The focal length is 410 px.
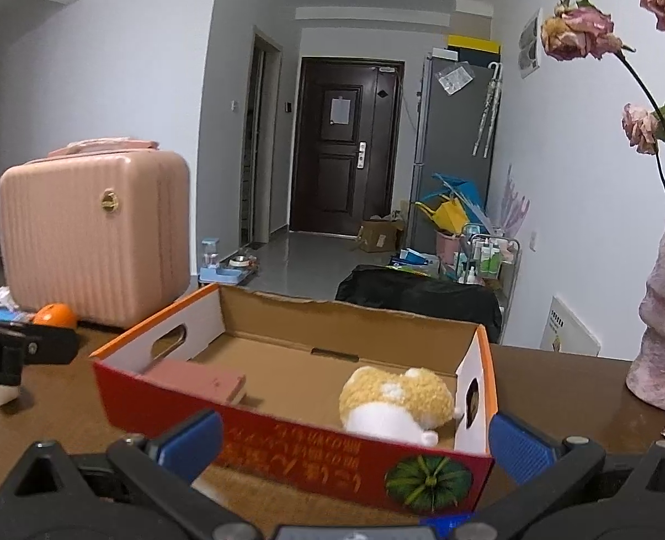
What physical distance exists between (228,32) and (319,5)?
70.75 inches

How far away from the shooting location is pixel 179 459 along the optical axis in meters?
0.094

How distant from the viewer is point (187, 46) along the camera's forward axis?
7.890 ft

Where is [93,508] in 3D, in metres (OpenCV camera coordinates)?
(-0.041, 0.038, 0.052)

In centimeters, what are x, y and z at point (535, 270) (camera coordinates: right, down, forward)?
(86.4, -1.7, 161.6)

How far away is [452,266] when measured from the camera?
2438mm

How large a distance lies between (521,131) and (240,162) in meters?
2.269

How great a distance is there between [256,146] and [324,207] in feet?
4.220

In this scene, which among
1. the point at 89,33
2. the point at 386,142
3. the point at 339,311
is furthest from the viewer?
the point at 386,142

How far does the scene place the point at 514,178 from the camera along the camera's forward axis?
209.7cm

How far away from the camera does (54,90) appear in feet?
8.590

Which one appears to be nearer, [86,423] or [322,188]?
[86,423]

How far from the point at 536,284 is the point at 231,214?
2.541 meters

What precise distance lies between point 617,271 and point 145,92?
2.938m

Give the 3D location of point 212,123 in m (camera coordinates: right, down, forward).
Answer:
(-0.861, -1.066, 2.743)

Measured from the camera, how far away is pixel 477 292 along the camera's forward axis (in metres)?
1.122

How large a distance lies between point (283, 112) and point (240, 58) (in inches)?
49.14

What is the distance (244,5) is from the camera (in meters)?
2.746

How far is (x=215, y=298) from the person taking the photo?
1.639 ft

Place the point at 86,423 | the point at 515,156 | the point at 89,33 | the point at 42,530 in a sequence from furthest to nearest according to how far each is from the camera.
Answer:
1. the point at 89,33
2. the point at 515,156
3. the point at 86,423
4. the point at 42,530

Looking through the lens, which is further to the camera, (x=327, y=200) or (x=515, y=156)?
(x=327, y=200)

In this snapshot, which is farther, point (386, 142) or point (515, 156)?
point (386, 142)

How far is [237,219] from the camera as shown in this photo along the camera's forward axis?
11.585ft
